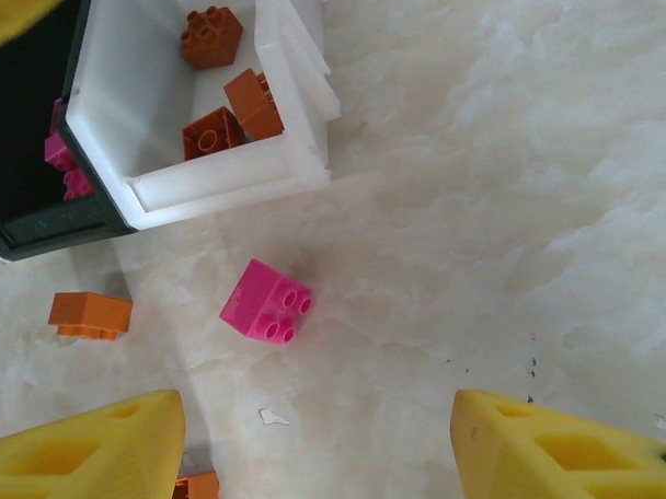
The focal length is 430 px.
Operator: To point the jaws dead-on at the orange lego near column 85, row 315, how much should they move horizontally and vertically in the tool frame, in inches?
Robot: It's 5.0 in to the left and 2.5 in down in the gripper's frame.
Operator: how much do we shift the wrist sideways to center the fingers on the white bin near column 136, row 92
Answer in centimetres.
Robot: Estimate: 10.4 cm to the left.
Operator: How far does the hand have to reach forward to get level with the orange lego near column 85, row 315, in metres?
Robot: 0.131 m more.
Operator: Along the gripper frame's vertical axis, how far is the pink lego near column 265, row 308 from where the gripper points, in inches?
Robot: For the arm to point straight at the pink lego near column 265, row 308, its up/down shift in the gripper frame is 1.3 in down.
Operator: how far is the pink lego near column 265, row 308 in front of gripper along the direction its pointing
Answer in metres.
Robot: Around 0.092 m forward.
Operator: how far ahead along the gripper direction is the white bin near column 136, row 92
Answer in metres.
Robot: Around 0.196 m forward.
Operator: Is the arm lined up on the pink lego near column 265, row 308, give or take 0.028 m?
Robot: No.
